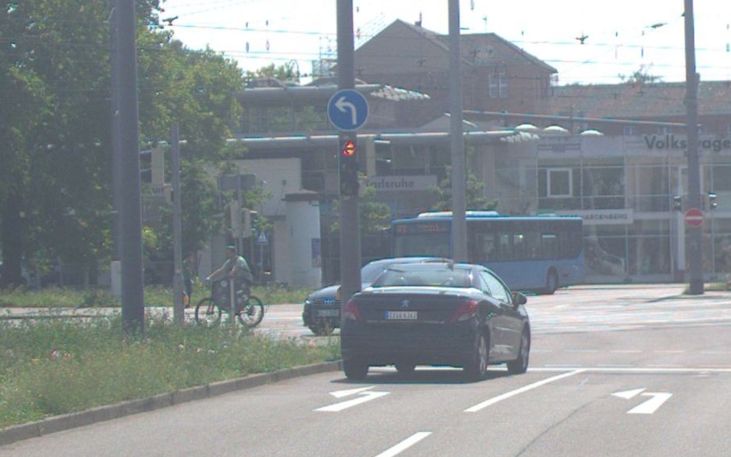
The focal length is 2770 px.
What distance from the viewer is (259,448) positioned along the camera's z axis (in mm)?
21174

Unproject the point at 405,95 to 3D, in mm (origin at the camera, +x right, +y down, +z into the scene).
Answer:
(584, -1898, 39935)

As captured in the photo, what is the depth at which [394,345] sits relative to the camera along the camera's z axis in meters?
32.4

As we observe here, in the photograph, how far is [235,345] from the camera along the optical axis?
3148cm

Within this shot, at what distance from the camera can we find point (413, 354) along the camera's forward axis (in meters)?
32.4

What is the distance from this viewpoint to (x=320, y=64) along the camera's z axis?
39.9 meters

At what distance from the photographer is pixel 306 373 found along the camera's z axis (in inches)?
1279

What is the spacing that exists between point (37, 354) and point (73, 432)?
581cm

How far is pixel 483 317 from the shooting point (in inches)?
1273

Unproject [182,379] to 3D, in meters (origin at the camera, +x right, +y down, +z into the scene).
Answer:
(-1.74, 1.44, 26.55)

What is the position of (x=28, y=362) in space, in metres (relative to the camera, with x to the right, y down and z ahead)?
(-3.23, 1.27, 26.68)

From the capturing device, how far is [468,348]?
3230 cm

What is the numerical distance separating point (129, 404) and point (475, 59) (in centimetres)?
2329

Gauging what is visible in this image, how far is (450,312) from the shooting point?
3207 cm
